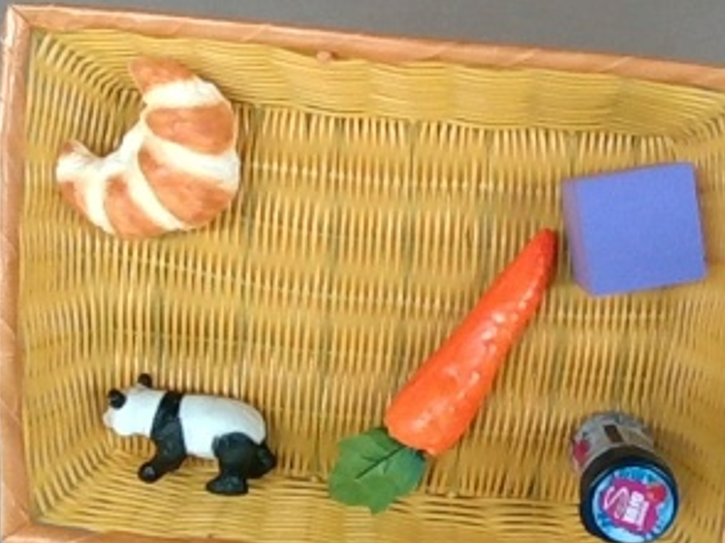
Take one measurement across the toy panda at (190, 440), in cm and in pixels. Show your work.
True span: about 9.8 cm
Edge pixels: (104, 416), (274, 465)
Apparent span = sqrt((274 - 104)^2 + (465 - 416)^2) = 177 px
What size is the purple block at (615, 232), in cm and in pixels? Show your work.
True span: about 6.6 cm
Edge pixels: (569, 239), (698, 221)
Apparent span = sqrt((698 - 569)^2 + (239 - 221)^2) = 130 px
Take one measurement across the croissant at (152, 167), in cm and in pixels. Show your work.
True span: about 9.6 cm
Edge pixels: (104, 229), (215, 88)
Apparent span = sqrt((215 - 104)^2 + (229 - 88)^2) = 179 px
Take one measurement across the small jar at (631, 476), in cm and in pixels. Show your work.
True span: about 4.4 cm
Edge pixels: (581, 485), (668, 471)
Apparent span = sqrt((668 - 581)^2 + (485 - 471)^2) = 88 px
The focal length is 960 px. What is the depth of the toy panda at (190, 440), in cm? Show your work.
Depth = focal length * true span / apparent span = 960 * 9.8 / 177 = 53.2 cm
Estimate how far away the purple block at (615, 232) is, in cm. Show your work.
Depth = focal length * true span / apparent span = 960 * 6.6 / 130 = 48.7 cm
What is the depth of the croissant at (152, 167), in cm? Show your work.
Depth = focal length * true span / apparent span = 960 * 9.6 / 179 = 51.5 cm
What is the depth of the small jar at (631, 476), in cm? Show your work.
Depth = focal length * true span / apparent span = 960 * 4.4 / 88 = 48.0 cm
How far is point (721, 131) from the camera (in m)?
0.51
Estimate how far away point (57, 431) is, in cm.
52.3
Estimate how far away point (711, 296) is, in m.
0.52
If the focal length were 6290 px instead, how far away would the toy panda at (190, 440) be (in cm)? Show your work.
Depth = focal length * true span / apparent span = 6290 * 9.8 / 177 = 348.3 cm
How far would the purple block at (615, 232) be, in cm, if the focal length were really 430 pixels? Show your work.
Depth = focal length * true span / apparent span = 430 * 6.6 / 130 = 21.8 cm
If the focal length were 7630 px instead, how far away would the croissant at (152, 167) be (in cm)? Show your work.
Depth = focal length * true span / apparent span = 7630 * 9.6 / 179 = 409.2 cm
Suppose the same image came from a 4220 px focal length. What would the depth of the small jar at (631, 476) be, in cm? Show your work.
Depth = focal length * true span / apparent span = 4220 * 4.4 / 88 = 211.0 cm
